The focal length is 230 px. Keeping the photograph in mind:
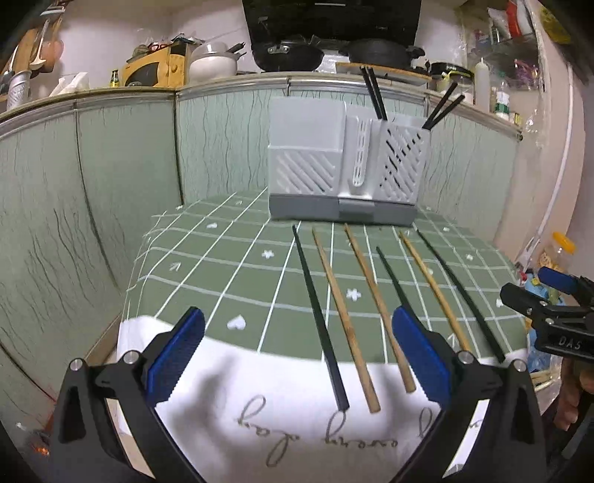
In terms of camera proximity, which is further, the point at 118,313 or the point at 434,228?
the point at 118,313

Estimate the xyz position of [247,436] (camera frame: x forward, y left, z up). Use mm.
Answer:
(93, 28, -107)

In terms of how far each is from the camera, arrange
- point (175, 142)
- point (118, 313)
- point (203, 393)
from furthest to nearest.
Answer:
point (175, 142), point (118, 313), point (203, 393)

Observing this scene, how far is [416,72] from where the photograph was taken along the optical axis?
0.646m

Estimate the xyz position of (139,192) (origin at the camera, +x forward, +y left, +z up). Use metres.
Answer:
(0.622, 0.532, 0.182)

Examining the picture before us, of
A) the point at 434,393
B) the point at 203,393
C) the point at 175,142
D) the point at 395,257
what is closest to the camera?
the point at 434,393

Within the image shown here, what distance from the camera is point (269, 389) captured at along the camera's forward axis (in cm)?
12.7

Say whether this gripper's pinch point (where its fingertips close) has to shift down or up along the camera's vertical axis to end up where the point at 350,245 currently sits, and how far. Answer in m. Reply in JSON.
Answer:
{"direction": "up", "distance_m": 0.037}

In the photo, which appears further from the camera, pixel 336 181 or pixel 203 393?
pixel 336 181

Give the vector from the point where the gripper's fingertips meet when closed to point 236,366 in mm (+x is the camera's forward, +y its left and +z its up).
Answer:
(10, 42, -49)

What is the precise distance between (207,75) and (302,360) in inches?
34.89

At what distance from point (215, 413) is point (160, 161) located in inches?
33.59

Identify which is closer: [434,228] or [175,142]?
[434,228]

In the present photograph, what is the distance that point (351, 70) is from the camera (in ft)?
2.293

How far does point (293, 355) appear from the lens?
0.507 ft

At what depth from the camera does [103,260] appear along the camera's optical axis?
0.495 metres

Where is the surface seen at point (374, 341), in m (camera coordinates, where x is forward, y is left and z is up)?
(0.164, -0.061, -0.075)

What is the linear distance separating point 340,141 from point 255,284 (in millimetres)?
218

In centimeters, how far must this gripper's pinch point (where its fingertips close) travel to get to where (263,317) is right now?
6.6

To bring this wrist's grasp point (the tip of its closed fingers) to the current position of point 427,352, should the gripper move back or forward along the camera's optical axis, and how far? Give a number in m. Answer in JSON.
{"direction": "back", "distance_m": 0.058}

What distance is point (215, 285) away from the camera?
0.700 ft

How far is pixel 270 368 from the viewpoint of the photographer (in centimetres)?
14.3

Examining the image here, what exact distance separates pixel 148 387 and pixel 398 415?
14.3cm

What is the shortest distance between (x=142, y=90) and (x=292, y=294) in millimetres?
798

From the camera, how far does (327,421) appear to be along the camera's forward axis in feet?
0.355

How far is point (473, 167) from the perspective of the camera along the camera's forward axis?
0.581 meters

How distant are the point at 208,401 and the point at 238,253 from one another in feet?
0.571
